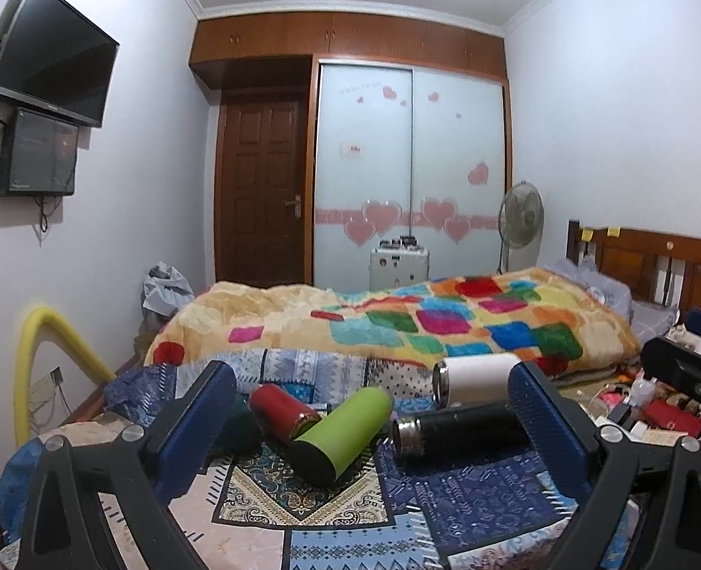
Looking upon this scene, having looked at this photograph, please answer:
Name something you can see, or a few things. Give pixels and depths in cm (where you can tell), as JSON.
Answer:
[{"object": "patterned cloth", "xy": [362, 556]}, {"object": "yellow tube", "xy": [23, 371]}, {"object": "colourful blanket", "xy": [426, 326], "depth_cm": 92.6}]

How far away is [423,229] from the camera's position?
2298 millimetres

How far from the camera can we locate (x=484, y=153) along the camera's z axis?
219.8 centimetres

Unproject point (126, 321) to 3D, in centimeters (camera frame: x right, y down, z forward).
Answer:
(-121.7, 21.2, 147.3)

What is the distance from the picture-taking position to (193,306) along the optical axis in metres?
0.88

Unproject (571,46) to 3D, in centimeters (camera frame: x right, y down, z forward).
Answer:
(130.9, -143.5, 124.6)

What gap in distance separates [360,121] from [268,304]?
1679mm

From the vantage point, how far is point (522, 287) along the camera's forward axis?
1.18m

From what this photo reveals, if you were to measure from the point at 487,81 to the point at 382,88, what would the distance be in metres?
0.86

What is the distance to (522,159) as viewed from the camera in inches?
80.97

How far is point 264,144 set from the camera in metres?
2.64

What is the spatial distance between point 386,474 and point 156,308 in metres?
1.70

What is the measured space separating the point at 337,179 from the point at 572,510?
2232 millimetres

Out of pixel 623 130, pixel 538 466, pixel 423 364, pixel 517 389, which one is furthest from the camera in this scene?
pixel 623 130

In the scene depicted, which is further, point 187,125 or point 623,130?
point 187,125

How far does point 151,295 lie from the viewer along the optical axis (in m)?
1.59

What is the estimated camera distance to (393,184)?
7.311 feet

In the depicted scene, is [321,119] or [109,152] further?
[321,119]
